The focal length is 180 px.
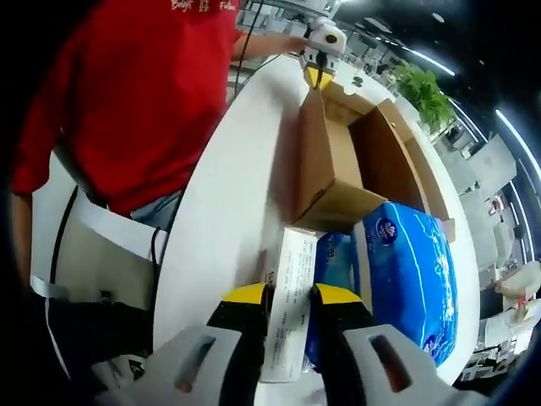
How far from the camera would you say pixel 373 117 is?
12.62 inches

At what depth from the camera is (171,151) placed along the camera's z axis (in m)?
0.227

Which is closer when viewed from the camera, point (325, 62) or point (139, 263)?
point (139, 263)

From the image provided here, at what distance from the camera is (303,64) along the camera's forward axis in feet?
0.854

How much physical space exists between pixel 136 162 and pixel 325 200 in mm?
263

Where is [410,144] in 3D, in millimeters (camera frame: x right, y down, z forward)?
(335, -164, 365)

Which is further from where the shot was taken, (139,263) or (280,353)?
(139,263)

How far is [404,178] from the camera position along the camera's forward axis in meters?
0.224

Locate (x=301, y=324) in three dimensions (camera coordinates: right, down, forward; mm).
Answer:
(11, 75, 94)

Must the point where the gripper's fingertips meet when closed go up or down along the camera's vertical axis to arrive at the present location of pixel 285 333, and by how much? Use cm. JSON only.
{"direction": "down", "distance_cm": 2.1}

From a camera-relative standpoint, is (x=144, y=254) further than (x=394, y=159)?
No

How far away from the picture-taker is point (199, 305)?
12.9cm

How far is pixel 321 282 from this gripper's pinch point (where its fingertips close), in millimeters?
39

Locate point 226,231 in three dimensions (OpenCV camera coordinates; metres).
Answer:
(-0.059, 0.026, 0.173)

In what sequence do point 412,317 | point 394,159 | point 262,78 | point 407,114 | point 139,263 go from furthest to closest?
point 407,114 → point 262,78 → point 394,159 → point 139,263 → point 412,317

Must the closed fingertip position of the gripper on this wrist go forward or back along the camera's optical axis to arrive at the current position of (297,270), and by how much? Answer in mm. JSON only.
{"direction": "back", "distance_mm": 20}

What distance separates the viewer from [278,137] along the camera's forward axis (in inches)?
10.66

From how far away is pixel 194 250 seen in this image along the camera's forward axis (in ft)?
0.500

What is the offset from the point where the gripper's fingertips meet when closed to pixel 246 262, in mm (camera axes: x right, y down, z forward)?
(-49, 1, 39)

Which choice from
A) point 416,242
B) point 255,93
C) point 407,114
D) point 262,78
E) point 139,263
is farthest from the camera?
point 407,114

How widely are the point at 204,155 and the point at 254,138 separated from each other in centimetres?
8.1

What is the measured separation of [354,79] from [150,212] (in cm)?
112.9

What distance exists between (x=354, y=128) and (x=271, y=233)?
33.1cm

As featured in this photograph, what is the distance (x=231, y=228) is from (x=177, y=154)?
0.171 m

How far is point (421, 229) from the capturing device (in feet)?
0.329

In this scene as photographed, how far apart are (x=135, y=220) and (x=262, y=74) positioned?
46.9 centimetres

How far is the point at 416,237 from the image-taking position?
0.311ft
